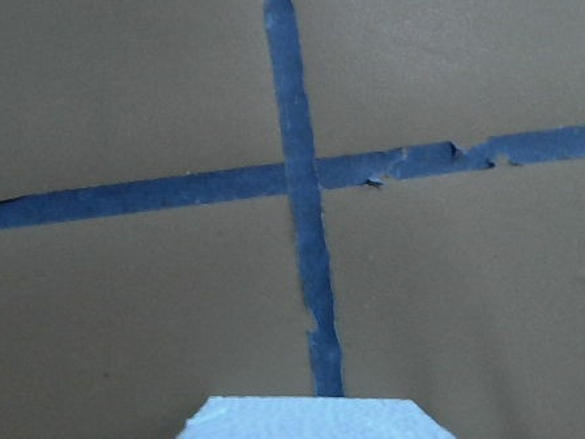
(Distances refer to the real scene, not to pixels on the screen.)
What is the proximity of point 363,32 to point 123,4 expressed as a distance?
3.03 inches

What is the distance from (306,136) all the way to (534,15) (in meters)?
0.081

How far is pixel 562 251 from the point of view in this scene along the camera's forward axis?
185mm

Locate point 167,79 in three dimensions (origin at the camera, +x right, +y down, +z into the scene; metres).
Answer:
(-0.039, -0.044, 0.189)

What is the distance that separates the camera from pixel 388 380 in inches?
7.09

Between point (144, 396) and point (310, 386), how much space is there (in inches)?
1.96

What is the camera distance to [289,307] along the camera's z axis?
0.182 metres

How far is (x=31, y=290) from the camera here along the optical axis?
0.182 metres

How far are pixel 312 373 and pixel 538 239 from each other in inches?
3.10

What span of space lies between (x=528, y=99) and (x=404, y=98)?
38mm

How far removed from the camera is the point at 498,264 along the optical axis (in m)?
0.184

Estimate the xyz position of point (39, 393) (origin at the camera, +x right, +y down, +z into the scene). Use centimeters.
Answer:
(-7.6, 5.3, 17.8)

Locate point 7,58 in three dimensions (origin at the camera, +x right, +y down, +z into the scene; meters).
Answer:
(-0.091, -0.052, 0.189)

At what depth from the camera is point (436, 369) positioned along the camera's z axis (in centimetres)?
18.1

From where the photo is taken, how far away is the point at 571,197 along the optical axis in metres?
0.187

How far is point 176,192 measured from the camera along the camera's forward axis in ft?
0.609

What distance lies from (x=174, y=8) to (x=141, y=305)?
9.4cm

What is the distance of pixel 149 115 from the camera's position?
0.617 ft
